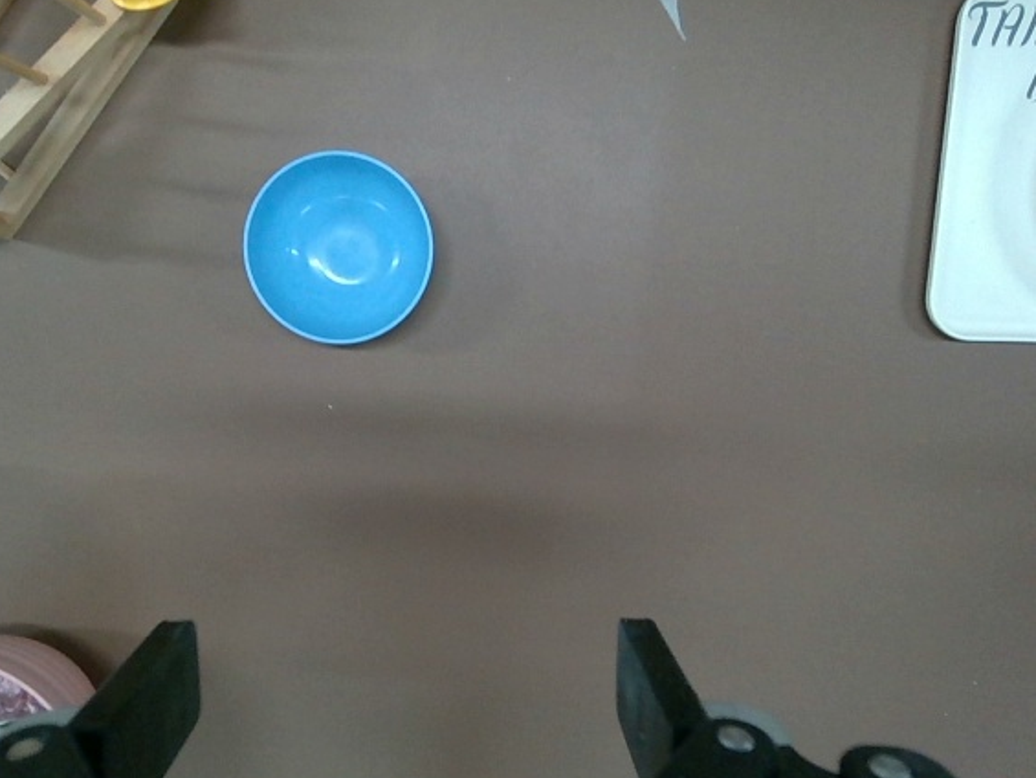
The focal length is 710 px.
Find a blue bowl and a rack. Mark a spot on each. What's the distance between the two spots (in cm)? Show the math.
Blue bowl: pixel (340, 248), depth ≈ 53.9 cm
Rack: pixel (15, 112), depth ≈ 47.6 cm
Difference in the image plane ≈ 22.6 cm
Depth difference = 53.9 - 47.6 = 6.3 cm
Straight-line distance = √(difference in the image plane² + depth difference²) = √(22.6² + 6.3²) = 23.5 cm
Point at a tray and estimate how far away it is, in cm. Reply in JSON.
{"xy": [972, 248], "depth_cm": 53.7}
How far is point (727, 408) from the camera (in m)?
0.560
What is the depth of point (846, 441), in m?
0.561
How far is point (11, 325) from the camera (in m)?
0.565
